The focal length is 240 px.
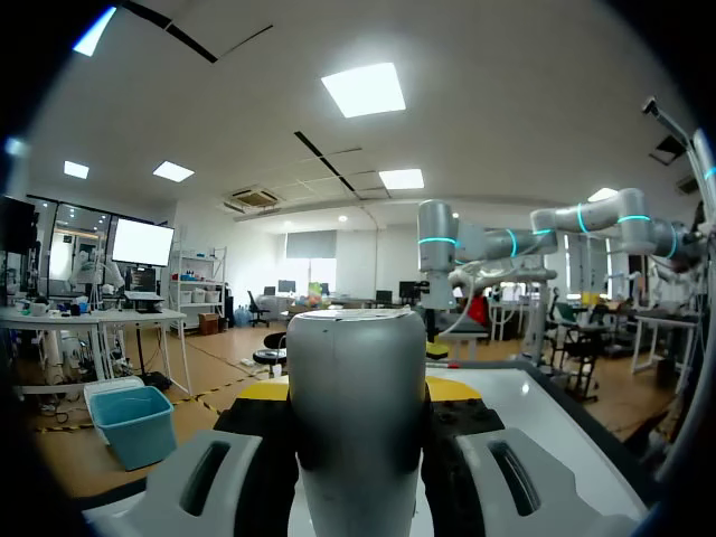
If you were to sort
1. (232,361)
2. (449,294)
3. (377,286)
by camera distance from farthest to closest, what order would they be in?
(377,286)
(232,361)
(449,294)

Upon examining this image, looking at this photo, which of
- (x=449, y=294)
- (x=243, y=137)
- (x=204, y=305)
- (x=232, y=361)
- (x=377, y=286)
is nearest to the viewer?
(x=449, y=294)

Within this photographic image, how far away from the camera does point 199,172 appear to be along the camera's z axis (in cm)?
266.8

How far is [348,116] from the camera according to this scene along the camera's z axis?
1851mm

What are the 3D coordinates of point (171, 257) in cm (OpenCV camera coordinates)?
(-367.5, -36.6, 343.1)

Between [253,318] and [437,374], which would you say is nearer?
[437,374]

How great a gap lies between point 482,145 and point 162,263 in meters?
3.514

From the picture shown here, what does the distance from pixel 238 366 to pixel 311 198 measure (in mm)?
3110

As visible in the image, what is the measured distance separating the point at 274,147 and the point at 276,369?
8.609ft

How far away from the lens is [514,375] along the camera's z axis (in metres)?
0.579

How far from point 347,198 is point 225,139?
2.517 metres

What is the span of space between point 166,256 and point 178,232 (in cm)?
279.0

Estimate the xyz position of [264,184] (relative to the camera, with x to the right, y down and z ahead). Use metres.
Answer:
(-1.597, -1.500, 3.379)

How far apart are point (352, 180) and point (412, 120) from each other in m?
1.620

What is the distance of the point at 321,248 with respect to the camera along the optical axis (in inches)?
213.85

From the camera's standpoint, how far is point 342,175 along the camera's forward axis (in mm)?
3224

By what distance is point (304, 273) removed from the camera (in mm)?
5491

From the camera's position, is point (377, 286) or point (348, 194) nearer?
point (348, 194)

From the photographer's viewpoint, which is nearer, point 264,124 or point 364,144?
point 264,124

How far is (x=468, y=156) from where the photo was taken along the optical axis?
2.442m

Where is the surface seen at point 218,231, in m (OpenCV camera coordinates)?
(-3.183, -1.010, 4.443)

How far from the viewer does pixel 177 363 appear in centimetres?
204.6

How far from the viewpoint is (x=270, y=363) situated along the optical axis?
1677 millimetres
